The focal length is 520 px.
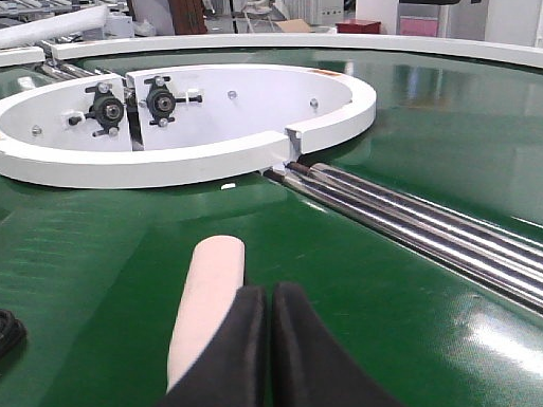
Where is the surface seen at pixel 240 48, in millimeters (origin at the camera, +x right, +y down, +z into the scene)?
(-99, -504, 1679)

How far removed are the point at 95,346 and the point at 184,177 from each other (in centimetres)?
27.7

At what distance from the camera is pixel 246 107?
3.752ft

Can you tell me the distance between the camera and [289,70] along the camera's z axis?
1096 mm

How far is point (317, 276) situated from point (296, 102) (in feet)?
2.282

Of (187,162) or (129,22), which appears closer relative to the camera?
(187,162)

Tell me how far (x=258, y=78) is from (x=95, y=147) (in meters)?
0.369

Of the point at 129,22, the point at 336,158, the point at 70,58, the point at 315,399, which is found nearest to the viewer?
the point at 315,399

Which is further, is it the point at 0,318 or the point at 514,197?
the point at 514,197

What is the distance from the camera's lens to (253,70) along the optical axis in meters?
1.128

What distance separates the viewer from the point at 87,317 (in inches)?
16.08

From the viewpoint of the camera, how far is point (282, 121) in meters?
1.111

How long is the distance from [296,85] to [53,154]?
582mm

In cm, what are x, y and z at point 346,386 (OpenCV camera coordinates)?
(1.1, 2.7, 7.8)

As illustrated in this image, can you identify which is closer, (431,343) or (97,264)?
(431,343)

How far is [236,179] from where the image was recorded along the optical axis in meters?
0.652

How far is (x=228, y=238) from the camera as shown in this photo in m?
0.393

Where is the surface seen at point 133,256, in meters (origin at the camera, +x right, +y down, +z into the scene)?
(-0.128, 0.049, 0.488)

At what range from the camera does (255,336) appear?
0.321 ft

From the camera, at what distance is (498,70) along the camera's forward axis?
1.221 m

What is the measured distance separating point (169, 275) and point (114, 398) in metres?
0.138

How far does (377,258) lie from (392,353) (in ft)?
0.407

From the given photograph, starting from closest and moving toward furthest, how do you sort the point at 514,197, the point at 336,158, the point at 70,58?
the point at 514,197 < the point at 336,158 < the point at 70,58
